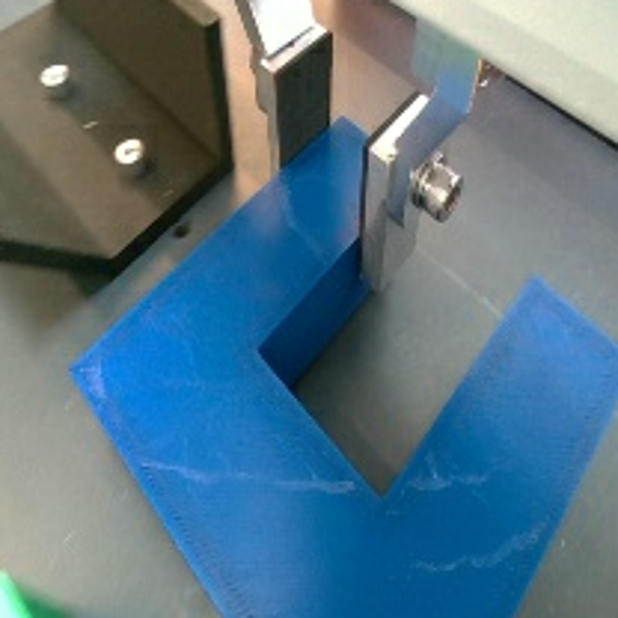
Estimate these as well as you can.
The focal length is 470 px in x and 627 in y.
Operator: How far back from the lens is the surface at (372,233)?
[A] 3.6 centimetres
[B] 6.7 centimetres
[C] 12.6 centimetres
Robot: [C]
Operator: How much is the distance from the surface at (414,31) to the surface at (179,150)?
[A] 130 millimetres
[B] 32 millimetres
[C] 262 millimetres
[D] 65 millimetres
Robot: [A]
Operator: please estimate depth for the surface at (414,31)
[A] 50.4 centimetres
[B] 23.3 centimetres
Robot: [B]
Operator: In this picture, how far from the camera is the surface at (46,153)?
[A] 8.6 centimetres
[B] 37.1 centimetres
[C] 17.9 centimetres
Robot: [C]
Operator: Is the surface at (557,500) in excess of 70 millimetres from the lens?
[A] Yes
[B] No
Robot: [A]
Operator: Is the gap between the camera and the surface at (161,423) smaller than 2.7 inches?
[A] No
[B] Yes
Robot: [A]
